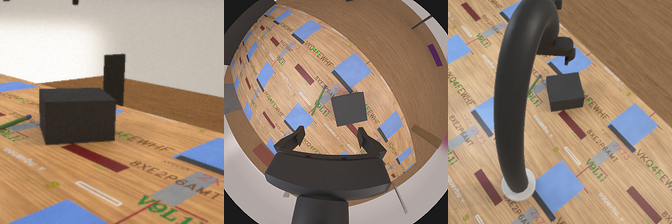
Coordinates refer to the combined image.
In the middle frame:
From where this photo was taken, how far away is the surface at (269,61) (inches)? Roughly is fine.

11 inches.

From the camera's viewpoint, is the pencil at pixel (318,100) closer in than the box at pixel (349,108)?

No.

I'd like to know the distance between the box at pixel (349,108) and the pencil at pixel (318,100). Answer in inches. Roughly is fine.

5 inches.

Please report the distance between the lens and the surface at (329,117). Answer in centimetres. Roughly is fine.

32 centimetres.

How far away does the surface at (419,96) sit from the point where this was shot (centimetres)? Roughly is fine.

112 centimetres.

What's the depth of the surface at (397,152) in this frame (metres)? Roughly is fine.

0.36 metres.

